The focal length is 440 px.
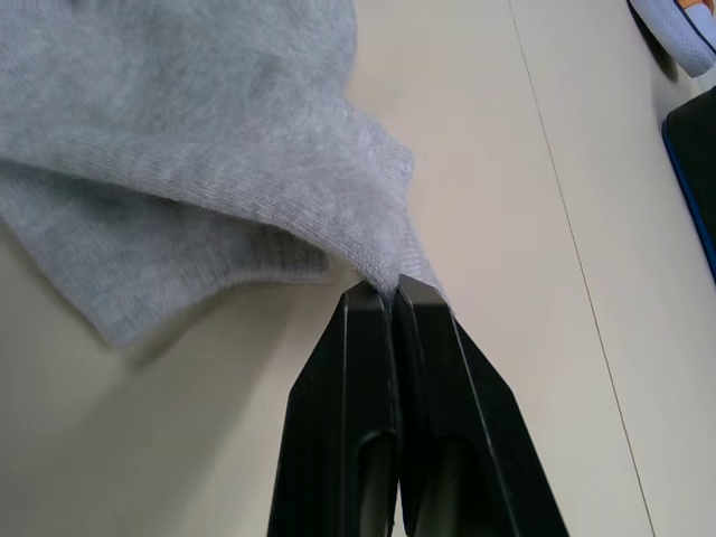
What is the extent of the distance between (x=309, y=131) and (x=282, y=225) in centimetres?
4.3

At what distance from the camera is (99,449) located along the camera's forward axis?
95 mm

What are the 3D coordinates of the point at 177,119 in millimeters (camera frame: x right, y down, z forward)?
(-46, -37, 110)

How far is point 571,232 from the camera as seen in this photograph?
0.807ft

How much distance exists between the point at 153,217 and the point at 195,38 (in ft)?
0.17

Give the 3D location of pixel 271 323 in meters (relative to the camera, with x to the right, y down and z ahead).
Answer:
(-0.023, 0.016, 0.119)

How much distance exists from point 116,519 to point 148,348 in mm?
37

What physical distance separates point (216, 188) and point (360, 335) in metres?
0.04

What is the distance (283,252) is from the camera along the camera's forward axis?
116 mm

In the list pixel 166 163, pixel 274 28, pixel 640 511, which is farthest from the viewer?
pixel 640 511

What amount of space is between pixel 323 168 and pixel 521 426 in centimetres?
7.2

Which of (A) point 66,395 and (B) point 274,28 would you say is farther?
(B) point 274,28

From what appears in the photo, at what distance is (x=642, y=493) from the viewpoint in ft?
0.65

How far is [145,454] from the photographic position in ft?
0.33

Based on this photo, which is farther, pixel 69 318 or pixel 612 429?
pixel 612 429

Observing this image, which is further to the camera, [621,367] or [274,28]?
[621,367]

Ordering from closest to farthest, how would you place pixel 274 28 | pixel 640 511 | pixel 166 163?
1. pixel 166 163
2. pixel 274 28
3. pixel 640 511

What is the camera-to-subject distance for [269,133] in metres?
0.11

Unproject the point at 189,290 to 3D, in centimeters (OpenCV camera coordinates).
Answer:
(-4.2, 0.6, 10.9)

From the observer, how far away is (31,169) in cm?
9.5

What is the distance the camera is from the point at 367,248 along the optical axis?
0.275 feet

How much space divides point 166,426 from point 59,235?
0.165 feet

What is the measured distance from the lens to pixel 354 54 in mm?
161
